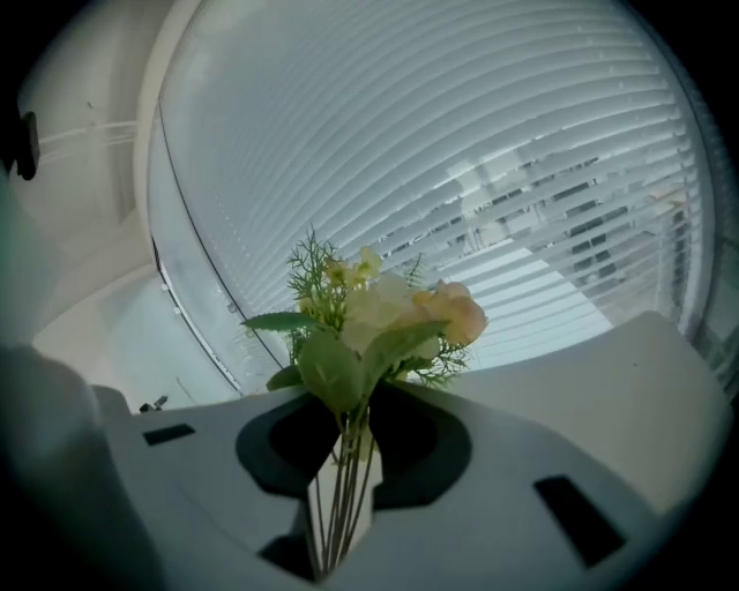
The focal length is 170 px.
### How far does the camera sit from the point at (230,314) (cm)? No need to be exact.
I'd estimate 57 centimetres.

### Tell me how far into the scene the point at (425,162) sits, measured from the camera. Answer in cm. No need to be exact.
Close to 17 centimetres.

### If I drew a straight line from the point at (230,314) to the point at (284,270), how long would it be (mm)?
The distance is about 429 millimetres.

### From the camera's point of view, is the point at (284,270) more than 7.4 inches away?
Yep

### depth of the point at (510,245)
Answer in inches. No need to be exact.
I'd estimate 7 inches.

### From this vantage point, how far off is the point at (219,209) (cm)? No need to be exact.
Depth: 35 centimetres.

